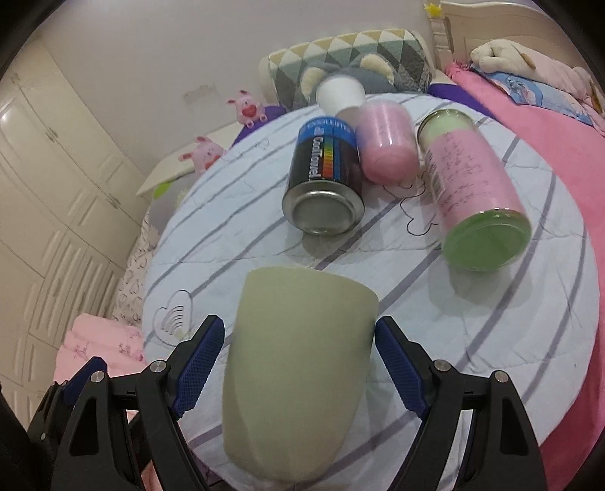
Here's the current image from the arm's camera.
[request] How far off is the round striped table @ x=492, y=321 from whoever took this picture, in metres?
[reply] Approximately 0.109m.
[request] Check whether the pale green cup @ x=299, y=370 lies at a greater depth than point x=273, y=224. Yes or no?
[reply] No.
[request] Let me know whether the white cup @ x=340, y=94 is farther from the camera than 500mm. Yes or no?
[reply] No.
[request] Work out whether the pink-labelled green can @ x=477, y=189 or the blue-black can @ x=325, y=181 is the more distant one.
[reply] The blue-black can.
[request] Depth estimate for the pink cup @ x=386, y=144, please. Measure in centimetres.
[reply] Approximately 16.6cm.
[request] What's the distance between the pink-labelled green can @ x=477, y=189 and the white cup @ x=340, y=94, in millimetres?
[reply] Approximately 221mm.
